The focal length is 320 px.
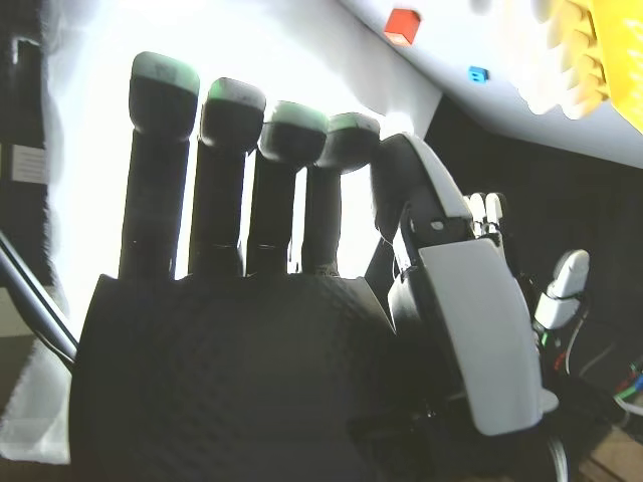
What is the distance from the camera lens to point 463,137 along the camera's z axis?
0.740 m

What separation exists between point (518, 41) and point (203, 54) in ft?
1.093

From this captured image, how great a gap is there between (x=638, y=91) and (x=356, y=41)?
1.172 ft

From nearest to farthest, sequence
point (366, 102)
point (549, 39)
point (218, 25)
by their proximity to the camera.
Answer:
point (549, 39) < point (218, 25) < point (366, 102)

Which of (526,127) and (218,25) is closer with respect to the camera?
(218,25)

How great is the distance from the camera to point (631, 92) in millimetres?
292

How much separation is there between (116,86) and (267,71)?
0.187 meters

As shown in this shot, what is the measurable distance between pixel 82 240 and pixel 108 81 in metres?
0.180

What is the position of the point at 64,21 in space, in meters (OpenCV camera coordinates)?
(-0.240, -0.221, 0.276)

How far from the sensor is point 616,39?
0.237 metres

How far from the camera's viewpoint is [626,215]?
0.570 metres

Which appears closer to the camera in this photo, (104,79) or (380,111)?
(104,79)

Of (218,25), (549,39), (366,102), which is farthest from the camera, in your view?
(366,102)

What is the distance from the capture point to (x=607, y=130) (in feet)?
1.550

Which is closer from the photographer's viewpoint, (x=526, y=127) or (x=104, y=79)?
(x=104, y=79)

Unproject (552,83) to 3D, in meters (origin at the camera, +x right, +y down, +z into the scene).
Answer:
(0.238, -0.182, 0.317)

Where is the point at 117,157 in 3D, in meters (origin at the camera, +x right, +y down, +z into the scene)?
(-0.231, -0.114, 0.350)

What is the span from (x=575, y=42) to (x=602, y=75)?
0.254 ft

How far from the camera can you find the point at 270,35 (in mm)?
400

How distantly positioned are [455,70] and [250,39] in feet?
1.086

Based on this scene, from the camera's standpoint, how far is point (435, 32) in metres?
0.414

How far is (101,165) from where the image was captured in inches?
13.59

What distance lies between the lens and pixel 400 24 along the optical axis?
0.386 m
